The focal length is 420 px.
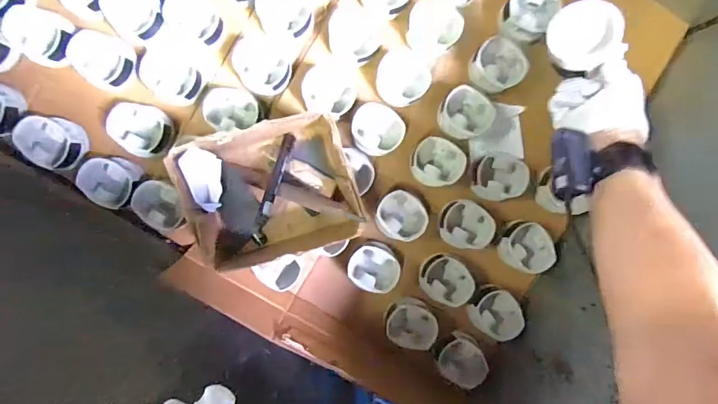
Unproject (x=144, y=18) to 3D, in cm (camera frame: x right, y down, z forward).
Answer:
(-32.4, -27.6, 63.7)

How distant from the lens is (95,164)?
1.977ft

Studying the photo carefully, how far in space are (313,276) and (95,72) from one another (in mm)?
445

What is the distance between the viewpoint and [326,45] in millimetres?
653

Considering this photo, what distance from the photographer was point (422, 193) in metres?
0.682

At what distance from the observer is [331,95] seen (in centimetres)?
63.8

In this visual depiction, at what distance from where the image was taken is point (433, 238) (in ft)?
2.239

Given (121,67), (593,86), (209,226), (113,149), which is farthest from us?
(113,149)

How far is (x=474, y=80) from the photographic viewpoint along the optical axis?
0.656 metres

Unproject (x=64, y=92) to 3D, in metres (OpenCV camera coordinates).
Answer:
(-0.443, -0.164, 0.636)

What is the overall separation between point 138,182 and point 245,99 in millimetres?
196

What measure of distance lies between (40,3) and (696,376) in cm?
84.8

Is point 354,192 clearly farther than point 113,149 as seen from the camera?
No

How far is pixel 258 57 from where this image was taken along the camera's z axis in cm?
63.4

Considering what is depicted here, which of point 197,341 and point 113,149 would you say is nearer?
point 197,341

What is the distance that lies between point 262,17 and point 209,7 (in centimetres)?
8.2

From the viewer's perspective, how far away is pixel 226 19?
0.642 meters

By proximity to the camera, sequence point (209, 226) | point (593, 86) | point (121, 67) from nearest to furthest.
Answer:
1. point (593, 86)
2. point (209, 226)
3. point (121, 67)

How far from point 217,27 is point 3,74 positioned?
12.57 inches

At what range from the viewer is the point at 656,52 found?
72.5 cm

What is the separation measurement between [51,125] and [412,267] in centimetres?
57.4

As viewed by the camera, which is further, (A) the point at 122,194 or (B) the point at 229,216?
(A) the point at 122,194

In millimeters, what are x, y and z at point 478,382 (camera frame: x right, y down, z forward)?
(178, 269, 631)
